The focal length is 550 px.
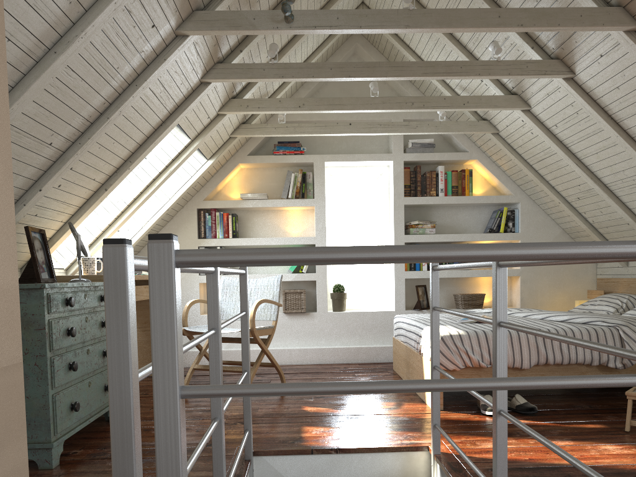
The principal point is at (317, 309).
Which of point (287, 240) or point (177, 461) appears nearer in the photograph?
point (177, 461)

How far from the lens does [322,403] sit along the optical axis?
10.9 feet

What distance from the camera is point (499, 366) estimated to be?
60.4 inches

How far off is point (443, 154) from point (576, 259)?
4389mm

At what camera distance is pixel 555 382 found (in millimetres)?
700

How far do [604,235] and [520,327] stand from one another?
3.55 m

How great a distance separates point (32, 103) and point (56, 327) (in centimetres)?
88

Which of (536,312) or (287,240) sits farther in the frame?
(287,240)

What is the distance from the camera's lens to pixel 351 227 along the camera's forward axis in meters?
5.19

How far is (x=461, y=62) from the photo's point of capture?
306 centimetres

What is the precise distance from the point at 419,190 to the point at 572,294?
1.67 metres

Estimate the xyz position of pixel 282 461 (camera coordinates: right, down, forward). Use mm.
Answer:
(-157, 683, 2449)

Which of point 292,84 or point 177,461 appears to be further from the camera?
point 292,84

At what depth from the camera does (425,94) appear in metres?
4.74

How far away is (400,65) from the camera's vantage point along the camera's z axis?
306 cm

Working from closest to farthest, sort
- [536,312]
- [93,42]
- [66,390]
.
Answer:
1. [93,42]
2. [66,390]
3. [536,312]

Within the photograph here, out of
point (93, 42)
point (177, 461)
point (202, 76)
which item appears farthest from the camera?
point (202, 76)

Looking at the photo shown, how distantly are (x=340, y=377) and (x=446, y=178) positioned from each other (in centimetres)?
207

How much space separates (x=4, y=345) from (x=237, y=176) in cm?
375

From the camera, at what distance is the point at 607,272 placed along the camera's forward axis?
4731 millimetres

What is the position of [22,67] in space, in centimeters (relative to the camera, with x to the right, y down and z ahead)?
(-101, -82, 186)

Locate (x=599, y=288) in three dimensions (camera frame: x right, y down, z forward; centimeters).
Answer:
(241, -18, 468)

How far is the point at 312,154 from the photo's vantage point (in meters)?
4.98
